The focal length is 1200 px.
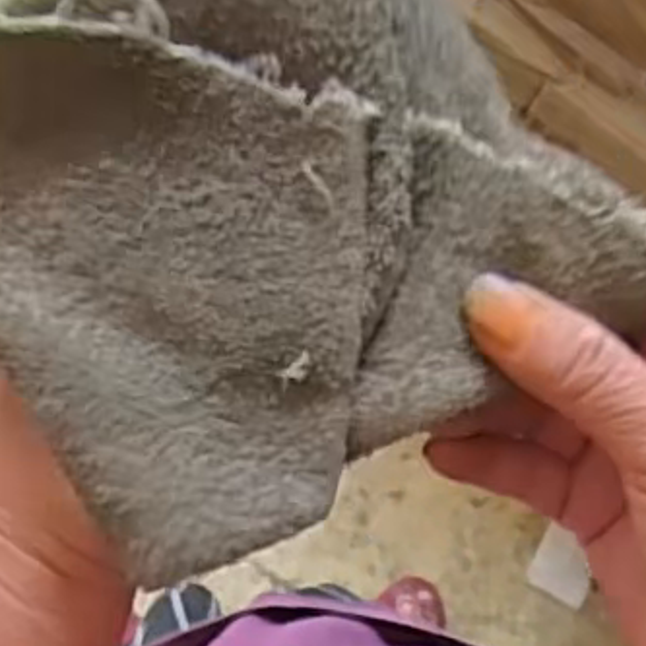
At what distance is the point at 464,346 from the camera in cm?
29.0

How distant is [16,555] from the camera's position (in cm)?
28.6

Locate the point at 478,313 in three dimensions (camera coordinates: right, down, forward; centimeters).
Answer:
(3.7, -0.2, 28.8)

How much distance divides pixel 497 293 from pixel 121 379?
92 millimetres

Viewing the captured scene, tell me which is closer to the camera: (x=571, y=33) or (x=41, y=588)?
(x=41, y=588)

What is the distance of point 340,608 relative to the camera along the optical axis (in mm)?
466

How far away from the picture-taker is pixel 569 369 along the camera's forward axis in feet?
0.906

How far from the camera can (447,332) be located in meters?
0.290

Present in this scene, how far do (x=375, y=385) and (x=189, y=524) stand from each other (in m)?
0.057

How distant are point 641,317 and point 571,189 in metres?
0.036

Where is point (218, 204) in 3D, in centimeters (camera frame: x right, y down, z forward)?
(-2.6, -2.9, 29.4)

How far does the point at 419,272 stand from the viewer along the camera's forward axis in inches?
11.63

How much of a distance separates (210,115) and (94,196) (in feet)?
0.114

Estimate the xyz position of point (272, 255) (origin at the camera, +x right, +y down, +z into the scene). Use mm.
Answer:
(-12, -16, 293)

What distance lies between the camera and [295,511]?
0.921ft

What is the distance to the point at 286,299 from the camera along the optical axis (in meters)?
0.291

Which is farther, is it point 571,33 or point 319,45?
point 571,33

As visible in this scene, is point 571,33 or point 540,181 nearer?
point 540,181

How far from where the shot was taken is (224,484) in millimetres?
276

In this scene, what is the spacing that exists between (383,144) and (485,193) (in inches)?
1.10
